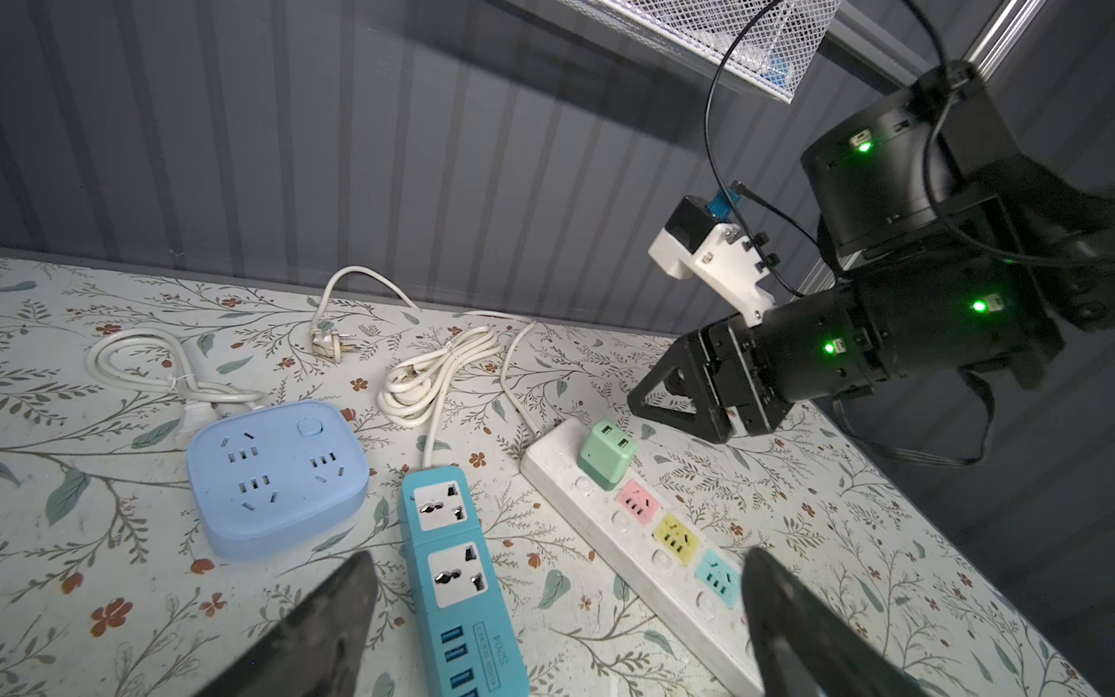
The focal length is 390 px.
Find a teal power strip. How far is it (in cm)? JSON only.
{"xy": [449, 542], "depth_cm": 27.6}
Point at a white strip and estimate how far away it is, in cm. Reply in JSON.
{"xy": [560, 476], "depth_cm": 35.5}
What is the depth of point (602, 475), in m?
0.351
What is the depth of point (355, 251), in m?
0.511
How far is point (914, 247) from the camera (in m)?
0.191
